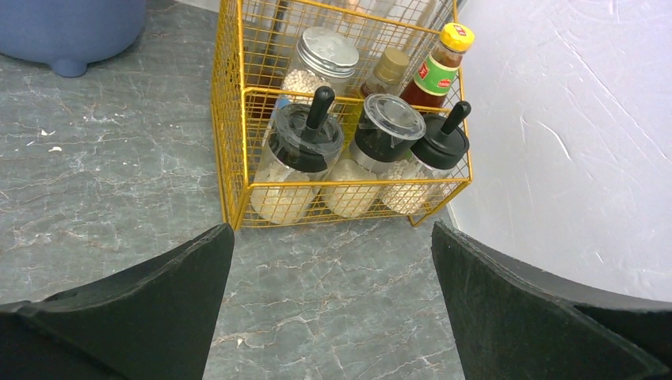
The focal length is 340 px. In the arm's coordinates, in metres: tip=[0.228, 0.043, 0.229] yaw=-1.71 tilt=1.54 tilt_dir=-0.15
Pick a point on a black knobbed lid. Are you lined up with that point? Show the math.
Black knobbed lid: pixel (440, 150)
Going straight down, the gripper lands at: (250, 347)
Error right in the image ~ 0.145 m
Error up in the image ~ 0.168 m
Image right, in the arm's axes = (cos(yaw), sin(yaw)) = (cos(-1.71), sin(-1.71)) = (-0.139, -0.990)
Image up, in the arm's axes = (-sin(yaw), cos(yaw)) = (0.990, -0.139)
Move = error right * image right + error up * image up = 0.145 * (-0.139, -0.990) + 0.168 * (0.990, -0.139) = (0.146, -0.167) m
New position = tip + move = (0.228, 0.043) + (0.146, -0.167) = (0.374, -0.124) m
Length of the move = sqrt(0.146**2 + (-0.167)**2) = 0.222 m
Lined up (within 0.02 m)? 0.222 >= 0.02, so no
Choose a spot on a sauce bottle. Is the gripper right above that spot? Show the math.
Sauce bottle: pixel (425, 91)
Going straight down, the gripper lands at: (250, 347)
Error right in the image ~ 0.130 m
Error up in the image ~ 0.236 m
Image right, in the arm's axes = (cos(yaw), sin(yaw)) = (cos(-1.71), sin(-1.71)) = (-0.139, -0.990)
Image up, in the arm's axes = (-sin(yaw), cos(yaw)) = (0.990, -0.139)
Move = error right * image right + error up * image up = 0.130 * (-0.139, -0.990) + 0.236 * (0.990, -0.139) = (0.216, -0.162) m
New position = tip + move = (0.228, 0.043) + (0.216, -0.162) = (0.444, -0.119) m
Length of the move = sqrt(0.216**2 + (-0.162)**2) = 0.270 m
Lined up (within 0.02 m)? 0.270 >= 0.02, so no
